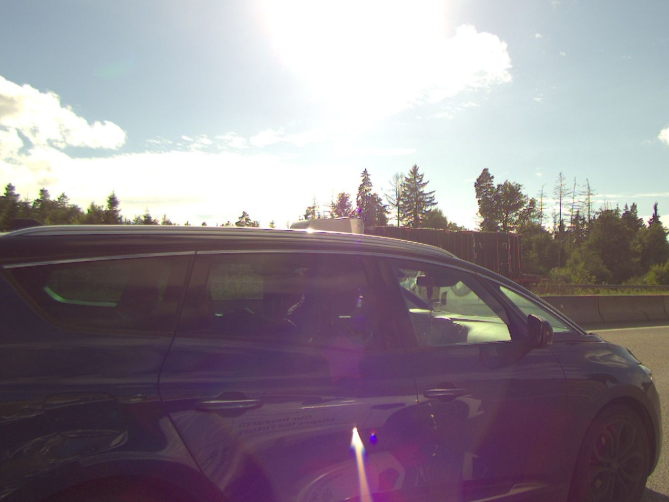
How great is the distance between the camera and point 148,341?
1.81 metres

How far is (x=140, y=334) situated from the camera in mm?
1822

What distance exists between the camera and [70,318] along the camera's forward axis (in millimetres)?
2677

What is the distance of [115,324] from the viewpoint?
1869mm

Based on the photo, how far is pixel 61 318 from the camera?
8.80ft

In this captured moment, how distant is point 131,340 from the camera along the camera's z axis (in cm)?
184

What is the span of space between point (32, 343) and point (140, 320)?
0.98 meters

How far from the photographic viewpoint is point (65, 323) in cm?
266

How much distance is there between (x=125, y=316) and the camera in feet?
6.36

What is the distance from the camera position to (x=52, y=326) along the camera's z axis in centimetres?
259

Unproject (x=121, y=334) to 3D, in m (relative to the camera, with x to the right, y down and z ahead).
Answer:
(-0.76, 0.29, 1.88)

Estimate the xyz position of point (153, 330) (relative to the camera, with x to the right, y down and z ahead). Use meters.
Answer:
(-0.65, 0.28, 1.88)

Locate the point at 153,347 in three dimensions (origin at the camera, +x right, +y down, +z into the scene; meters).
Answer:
(-0.63, 0.32, 1.83)
